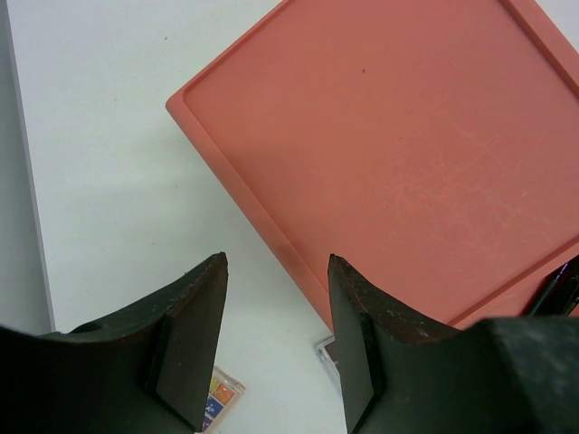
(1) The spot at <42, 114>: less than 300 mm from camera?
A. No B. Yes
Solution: A
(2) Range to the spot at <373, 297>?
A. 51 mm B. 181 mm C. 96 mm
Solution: C
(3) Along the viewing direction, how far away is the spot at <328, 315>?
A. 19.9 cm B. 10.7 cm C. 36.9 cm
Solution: A
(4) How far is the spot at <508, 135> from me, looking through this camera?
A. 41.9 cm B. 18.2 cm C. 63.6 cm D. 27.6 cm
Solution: B
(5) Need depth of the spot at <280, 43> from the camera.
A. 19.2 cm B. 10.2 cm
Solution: A
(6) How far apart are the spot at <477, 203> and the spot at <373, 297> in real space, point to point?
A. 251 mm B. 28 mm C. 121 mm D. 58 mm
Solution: C
